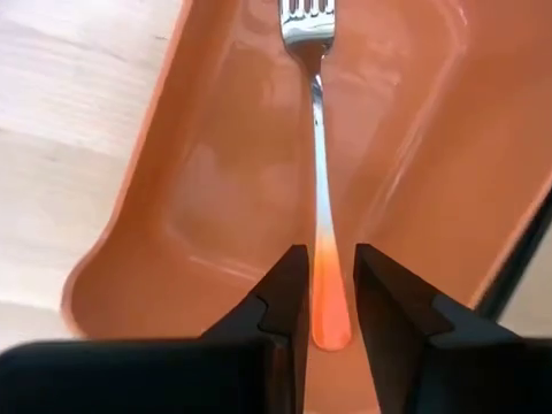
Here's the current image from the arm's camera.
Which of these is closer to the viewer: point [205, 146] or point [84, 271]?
Between point [84, 271] and point [205, 146], the nearer to the camera turns out to be point [84, 271].
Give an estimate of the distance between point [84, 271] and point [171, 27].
Measured in 3D, the distance from point [84, 271] to point [171, 27] is 11.5 cm.
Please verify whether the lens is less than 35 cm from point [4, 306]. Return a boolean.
true
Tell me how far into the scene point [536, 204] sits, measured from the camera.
Point [536, 204] sits 13.2 cm from the camera.
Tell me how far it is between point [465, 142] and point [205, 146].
Point [205, 146] lies at a distance from point [465, 142] of about 12.6 cm.
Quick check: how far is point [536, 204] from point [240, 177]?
The direct distance between point [536, 204] and point [240, 177] works out to 13.3 cm.
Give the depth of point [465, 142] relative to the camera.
From the lens, point [465, 142] is about 17.0 cm away.
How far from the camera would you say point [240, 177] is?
The distance from the camera to point [240, 177] comes out to 20.0 cm.
